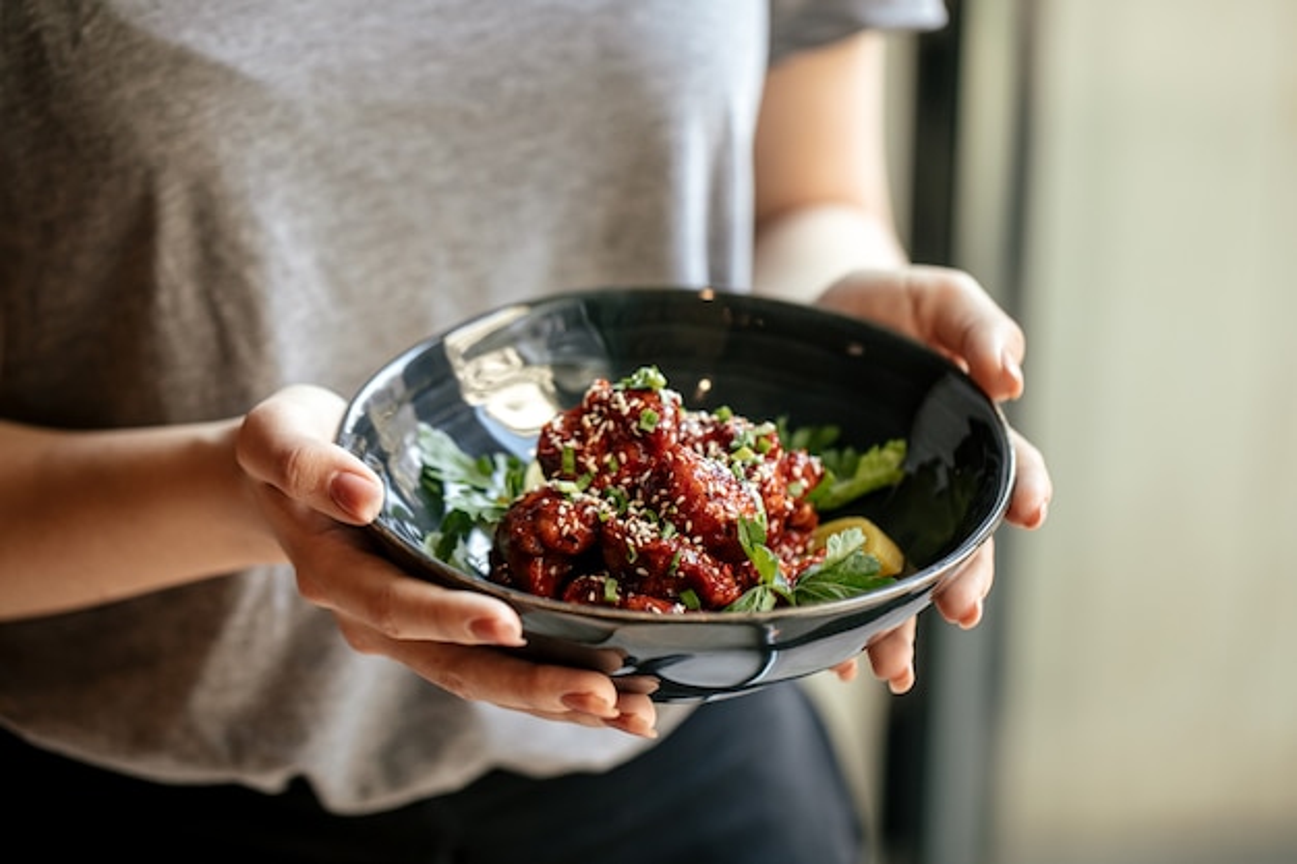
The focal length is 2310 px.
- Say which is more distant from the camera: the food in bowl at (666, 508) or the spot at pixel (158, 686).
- The spot at pixel (158, 686)
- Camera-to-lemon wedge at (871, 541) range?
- 76.8 centimeters
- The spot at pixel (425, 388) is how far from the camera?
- 79.9 centimeters
